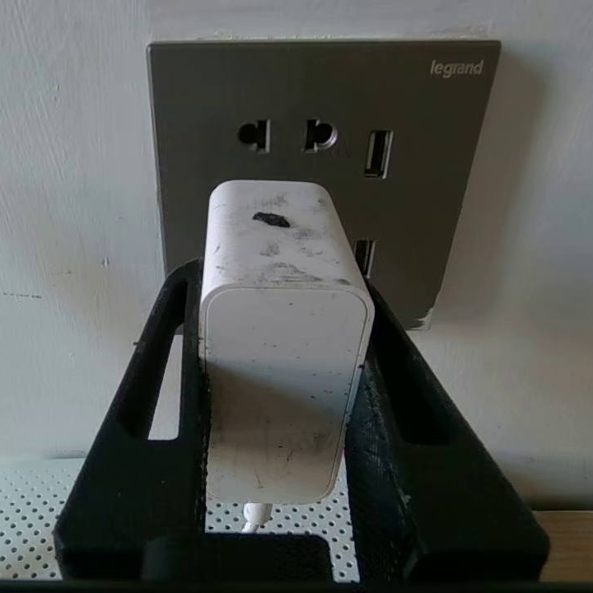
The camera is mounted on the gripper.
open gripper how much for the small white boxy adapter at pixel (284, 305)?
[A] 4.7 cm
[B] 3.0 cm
B
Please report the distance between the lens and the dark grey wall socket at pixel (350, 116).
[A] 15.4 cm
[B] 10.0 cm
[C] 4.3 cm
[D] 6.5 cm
A
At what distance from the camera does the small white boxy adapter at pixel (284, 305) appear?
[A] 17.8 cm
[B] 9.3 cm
B
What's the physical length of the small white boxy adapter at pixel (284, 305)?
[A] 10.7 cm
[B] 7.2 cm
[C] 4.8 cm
B
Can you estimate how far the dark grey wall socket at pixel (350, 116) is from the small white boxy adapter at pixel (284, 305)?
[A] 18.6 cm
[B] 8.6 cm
B
